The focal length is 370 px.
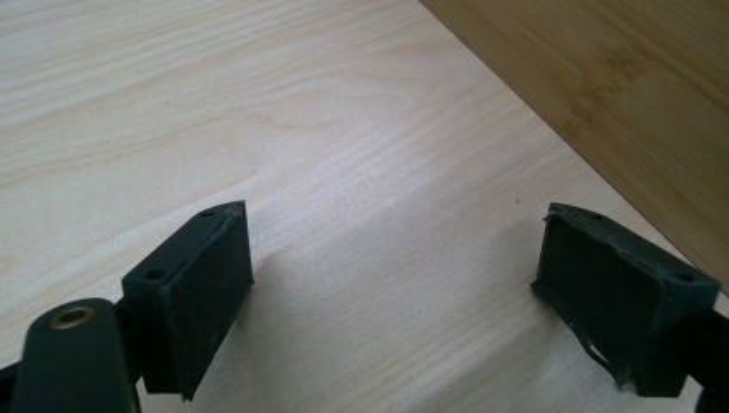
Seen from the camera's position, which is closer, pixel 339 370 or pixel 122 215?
pixel 339 370

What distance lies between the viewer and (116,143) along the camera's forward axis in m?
0.124

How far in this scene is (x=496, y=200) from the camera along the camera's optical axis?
0.371 ft

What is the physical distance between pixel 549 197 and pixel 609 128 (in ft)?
0.083

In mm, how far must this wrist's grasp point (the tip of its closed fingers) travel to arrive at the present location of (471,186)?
27

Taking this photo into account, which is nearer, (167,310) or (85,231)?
(167,310)

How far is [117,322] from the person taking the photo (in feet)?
0.194

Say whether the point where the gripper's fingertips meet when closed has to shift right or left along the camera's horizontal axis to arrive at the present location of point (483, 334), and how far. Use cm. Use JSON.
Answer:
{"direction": "right", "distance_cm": 2.1}

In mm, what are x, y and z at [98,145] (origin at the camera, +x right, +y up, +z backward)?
(-89, 21, -124)

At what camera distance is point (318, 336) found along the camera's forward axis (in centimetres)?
9.5

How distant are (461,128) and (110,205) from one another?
0.114 metres

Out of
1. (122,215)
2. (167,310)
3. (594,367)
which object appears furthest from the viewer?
(122,215)

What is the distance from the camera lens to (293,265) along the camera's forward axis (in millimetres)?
104

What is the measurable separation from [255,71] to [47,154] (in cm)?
7.4

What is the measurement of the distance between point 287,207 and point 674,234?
11.0cm

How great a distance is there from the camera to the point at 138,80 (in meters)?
0.138

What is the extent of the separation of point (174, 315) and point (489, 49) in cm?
13.1

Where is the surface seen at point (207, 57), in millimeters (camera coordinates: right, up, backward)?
(-61, 58, -144)

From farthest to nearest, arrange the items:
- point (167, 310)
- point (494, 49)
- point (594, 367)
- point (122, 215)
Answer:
point (494, 49)
point (122, 215)
point (594, 367)
point (167, 310)

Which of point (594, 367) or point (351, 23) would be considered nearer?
point (594, 367)

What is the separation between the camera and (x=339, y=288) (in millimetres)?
101

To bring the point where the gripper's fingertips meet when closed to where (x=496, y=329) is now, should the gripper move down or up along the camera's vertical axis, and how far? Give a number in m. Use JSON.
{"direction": "down", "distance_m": 0.024}

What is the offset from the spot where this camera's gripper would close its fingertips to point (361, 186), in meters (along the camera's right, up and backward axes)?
(-0.010, 0.014, -0.002)

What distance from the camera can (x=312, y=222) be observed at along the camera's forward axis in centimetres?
11.0

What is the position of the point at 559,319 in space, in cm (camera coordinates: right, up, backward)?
(5.1, -2.9, -9.7)

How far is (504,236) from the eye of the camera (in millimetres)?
108

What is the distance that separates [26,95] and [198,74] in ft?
0.201
